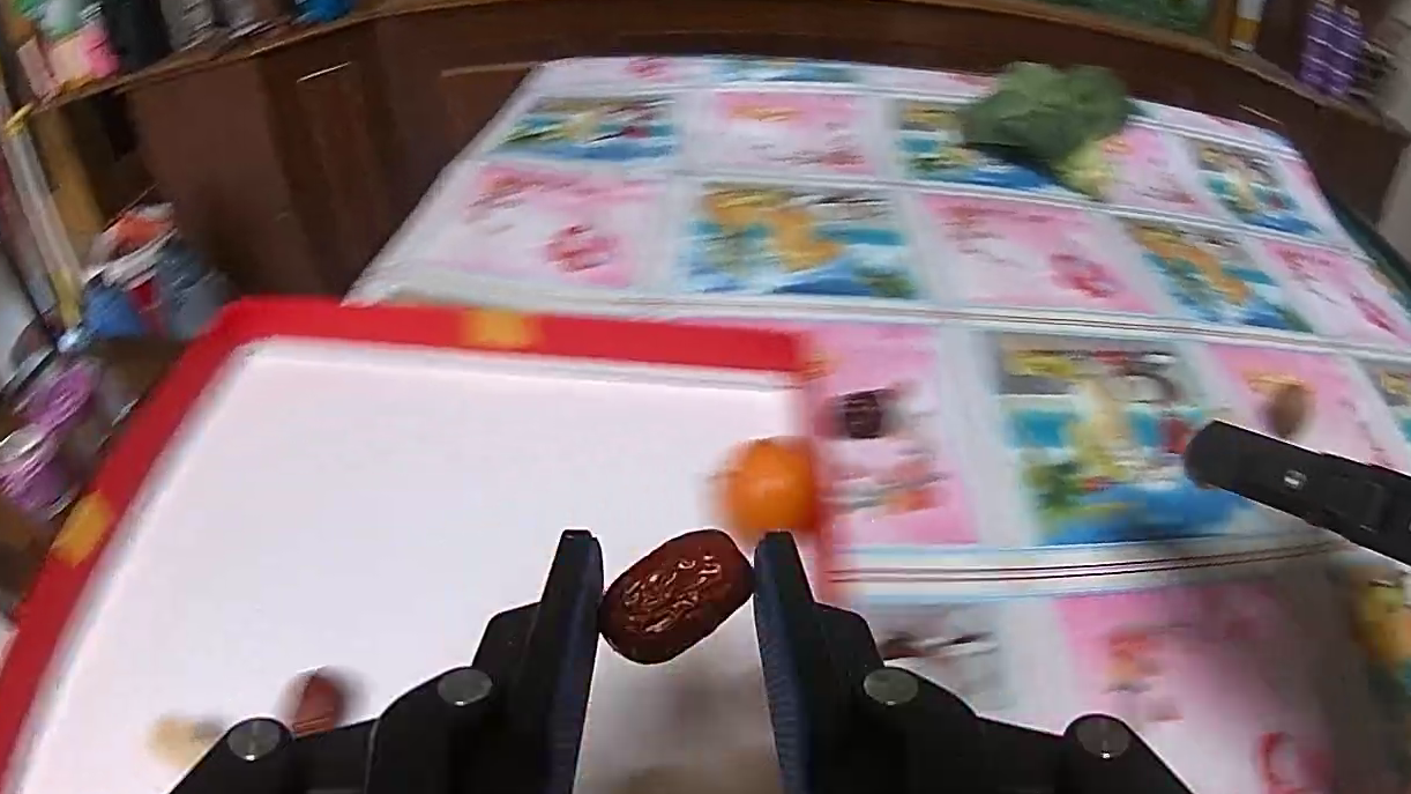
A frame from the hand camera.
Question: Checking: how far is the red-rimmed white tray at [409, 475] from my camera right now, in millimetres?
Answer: 249 mm

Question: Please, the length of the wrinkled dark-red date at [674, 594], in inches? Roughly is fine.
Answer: 1 in

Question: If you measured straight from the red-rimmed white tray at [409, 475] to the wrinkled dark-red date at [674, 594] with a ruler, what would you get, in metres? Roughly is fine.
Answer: 0.17 m

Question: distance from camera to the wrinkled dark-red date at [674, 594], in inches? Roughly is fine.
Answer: 4 in

